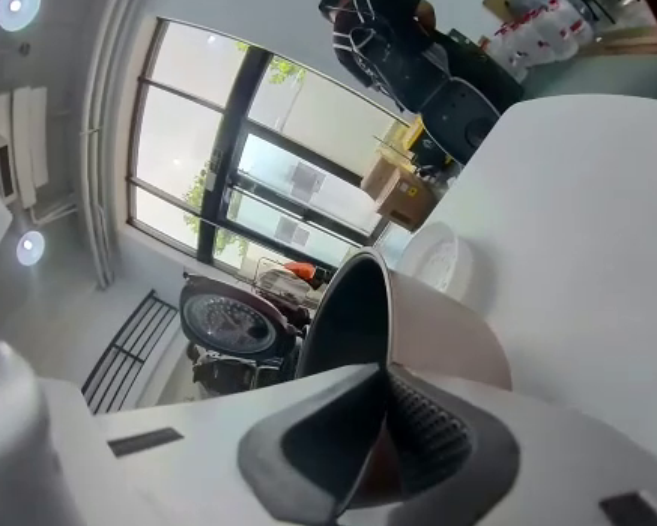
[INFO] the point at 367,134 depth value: 261.6 centimeters
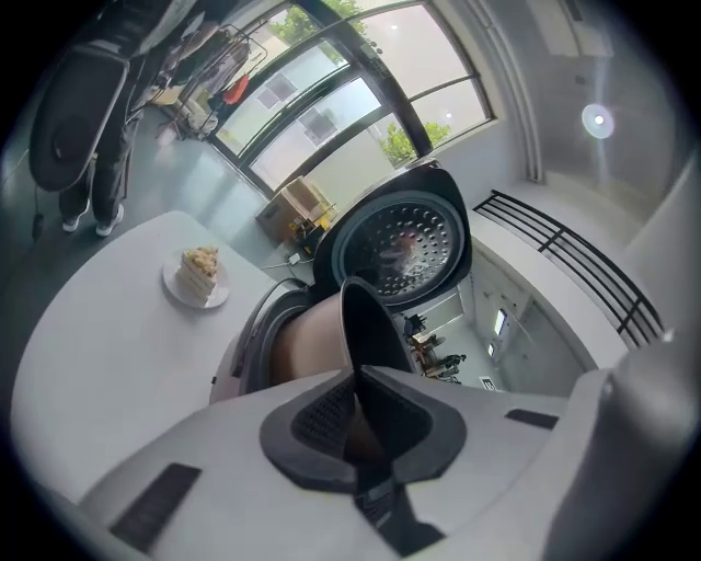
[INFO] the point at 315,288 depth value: 28.3 centimeters
